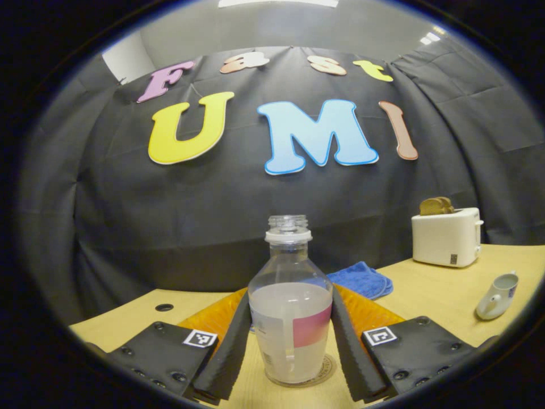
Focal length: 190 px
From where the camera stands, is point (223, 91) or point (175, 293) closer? Point (175, 293)
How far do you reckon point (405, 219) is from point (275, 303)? About 0.599 m
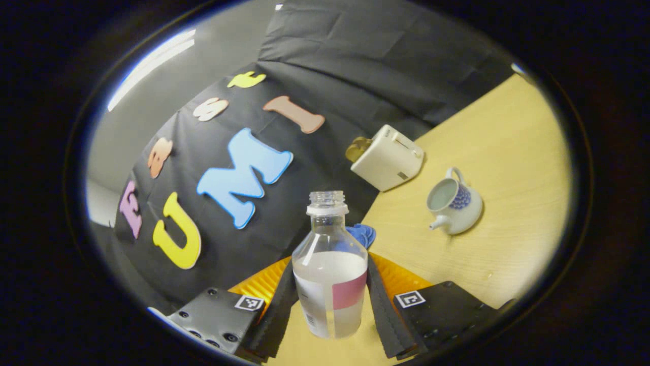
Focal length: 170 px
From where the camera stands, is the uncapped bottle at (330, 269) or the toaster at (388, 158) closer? The uncapped bottle
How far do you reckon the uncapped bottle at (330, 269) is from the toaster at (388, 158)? About 0.379 m
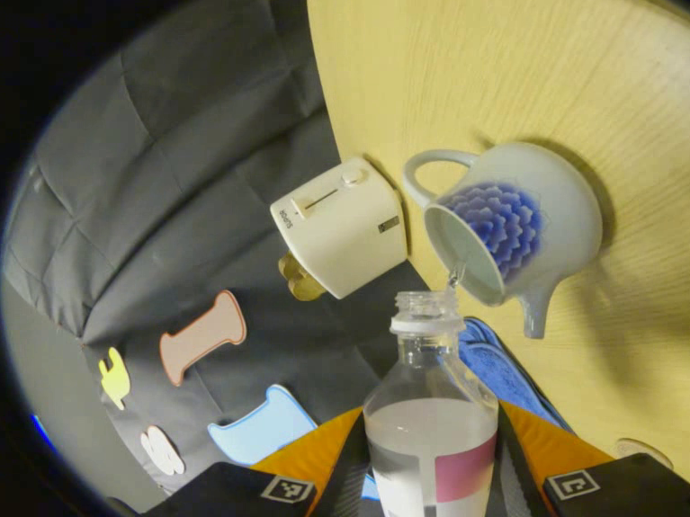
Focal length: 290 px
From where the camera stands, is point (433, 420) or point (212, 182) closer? Point (433, 420)
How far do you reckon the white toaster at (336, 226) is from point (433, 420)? About 0.292 m
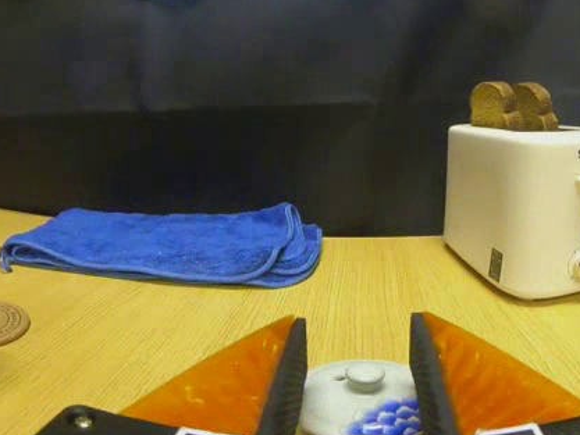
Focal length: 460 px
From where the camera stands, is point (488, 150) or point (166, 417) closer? Point (166, 417)
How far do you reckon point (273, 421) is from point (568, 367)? About 0.242 m
